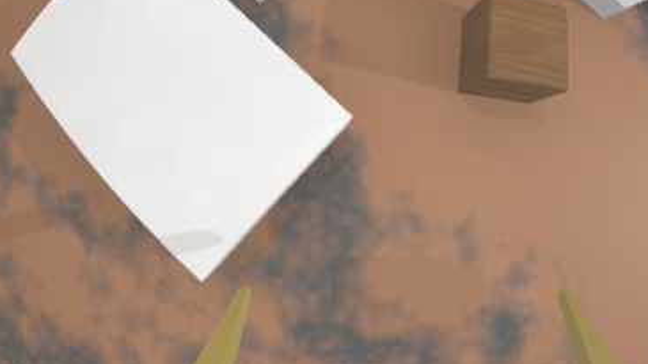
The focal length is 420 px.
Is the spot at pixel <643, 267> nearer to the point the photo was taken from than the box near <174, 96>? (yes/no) No.
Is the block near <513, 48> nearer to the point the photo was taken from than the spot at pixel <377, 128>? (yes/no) Yes.
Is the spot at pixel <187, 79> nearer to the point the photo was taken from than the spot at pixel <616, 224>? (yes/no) Yes.
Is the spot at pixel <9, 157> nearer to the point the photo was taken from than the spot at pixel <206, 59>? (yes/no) No.
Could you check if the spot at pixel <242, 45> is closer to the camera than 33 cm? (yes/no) Yes.
